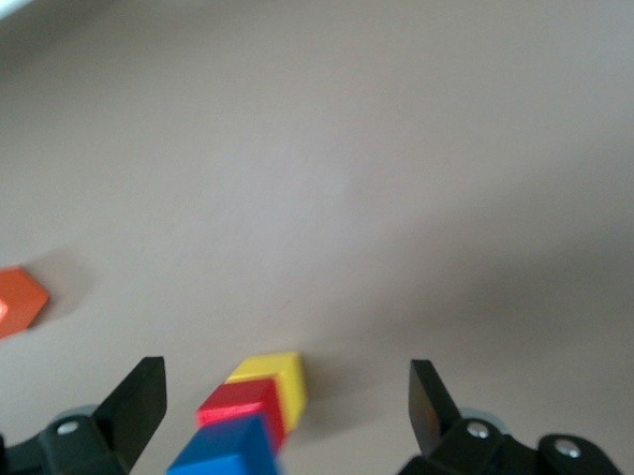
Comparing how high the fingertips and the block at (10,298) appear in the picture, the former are lower.
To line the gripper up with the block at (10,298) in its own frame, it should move 27.3 cm to the left and 3.9 cm down.
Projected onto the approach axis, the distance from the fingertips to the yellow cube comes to 17.4 cm.
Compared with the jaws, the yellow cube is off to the left.
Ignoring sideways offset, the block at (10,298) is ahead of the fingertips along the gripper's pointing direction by 21.6 cm.
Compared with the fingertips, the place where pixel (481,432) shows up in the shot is lower.
